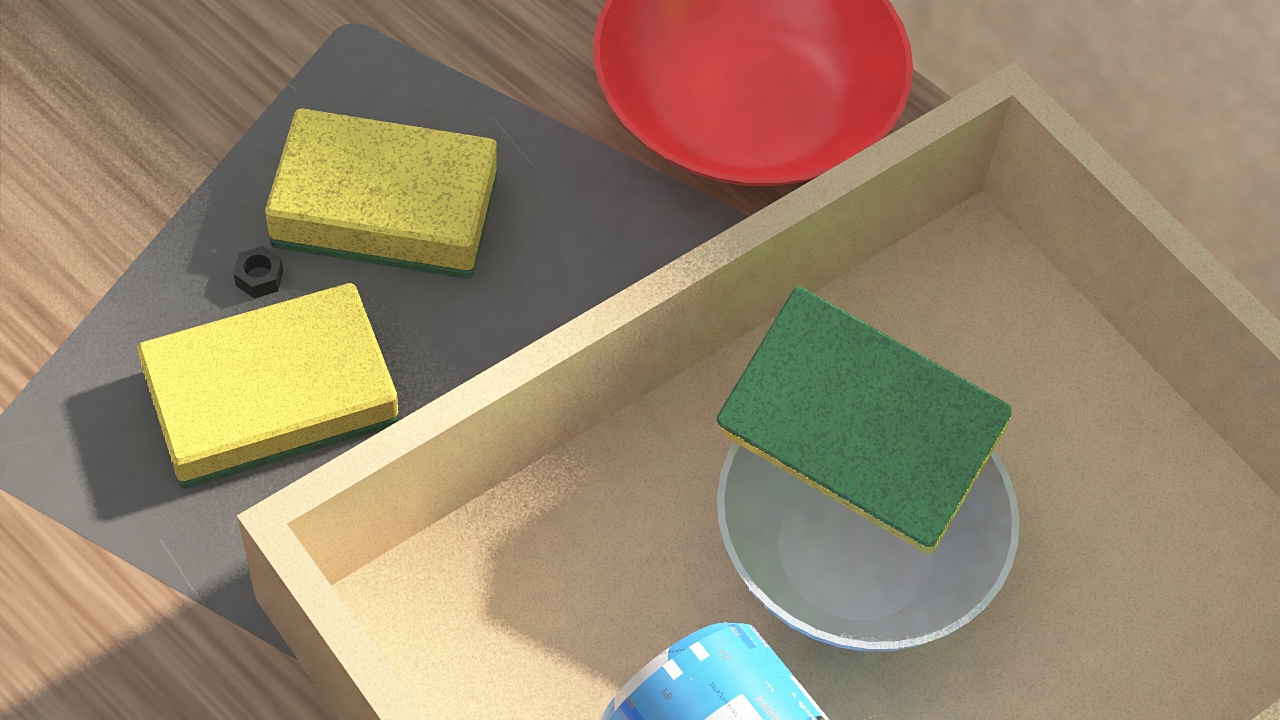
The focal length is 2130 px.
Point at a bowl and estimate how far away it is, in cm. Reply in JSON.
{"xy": [754, 82], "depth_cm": 102.8}
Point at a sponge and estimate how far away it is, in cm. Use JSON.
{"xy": [864, 419], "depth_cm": 83.7}
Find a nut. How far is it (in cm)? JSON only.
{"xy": [257, 261], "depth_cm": 95.8}
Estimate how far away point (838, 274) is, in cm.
97.0
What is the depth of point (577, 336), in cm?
86.4
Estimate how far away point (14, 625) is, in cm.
86.5
